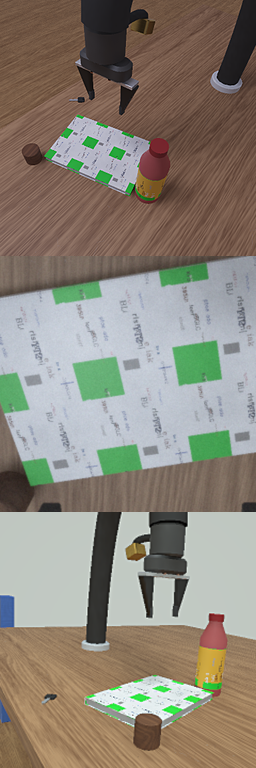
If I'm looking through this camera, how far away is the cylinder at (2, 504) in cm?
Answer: ~28.5 cm
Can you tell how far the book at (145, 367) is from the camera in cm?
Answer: ~25.8 cm
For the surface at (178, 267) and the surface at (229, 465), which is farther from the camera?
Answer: the surface at (229, 465)
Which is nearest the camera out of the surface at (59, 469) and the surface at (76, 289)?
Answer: the surface at (76, 289)
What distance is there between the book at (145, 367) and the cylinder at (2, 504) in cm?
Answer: ~14.1 cm
